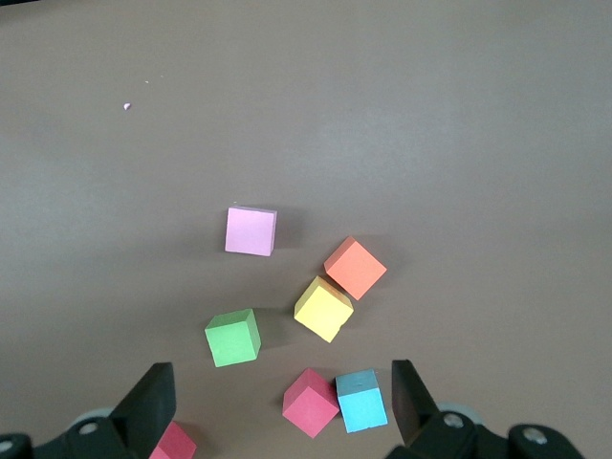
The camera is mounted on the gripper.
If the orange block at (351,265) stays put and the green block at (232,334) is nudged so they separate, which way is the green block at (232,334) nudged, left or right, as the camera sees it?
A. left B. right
A
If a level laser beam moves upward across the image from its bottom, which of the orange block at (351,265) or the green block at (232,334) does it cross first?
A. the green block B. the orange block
A
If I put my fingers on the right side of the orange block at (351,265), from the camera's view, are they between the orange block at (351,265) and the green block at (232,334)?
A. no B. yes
A
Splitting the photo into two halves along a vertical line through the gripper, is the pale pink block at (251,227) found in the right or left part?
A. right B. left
B
